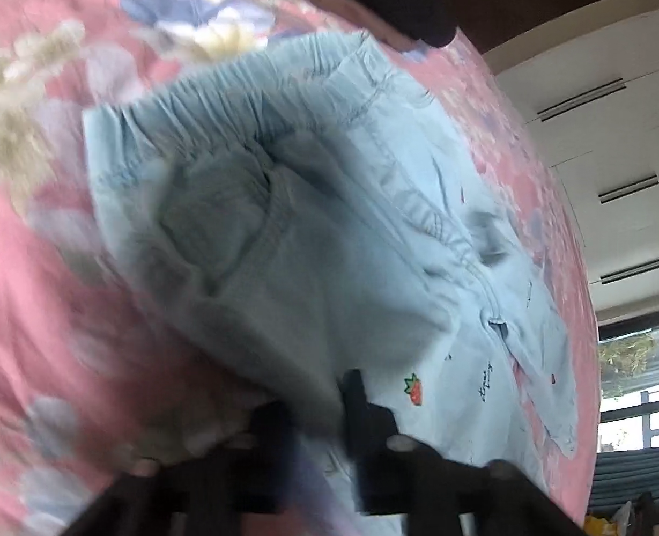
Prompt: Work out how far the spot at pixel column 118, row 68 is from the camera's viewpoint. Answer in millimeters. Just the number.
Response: 112

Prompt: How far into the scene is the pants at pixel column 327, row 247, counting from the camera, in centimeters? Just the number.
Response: 14.7

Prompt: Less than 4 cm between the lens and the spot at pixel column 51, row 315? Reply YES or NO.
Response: NO

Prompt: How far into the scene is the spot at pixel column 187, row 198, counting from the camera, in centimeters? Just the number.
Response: 11.6

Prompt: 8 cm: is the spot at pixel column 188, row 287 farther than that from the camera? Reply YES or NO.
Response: YES

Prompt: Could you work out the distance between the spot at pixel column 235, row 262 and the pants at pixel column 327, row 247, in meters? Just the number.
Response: 0.045

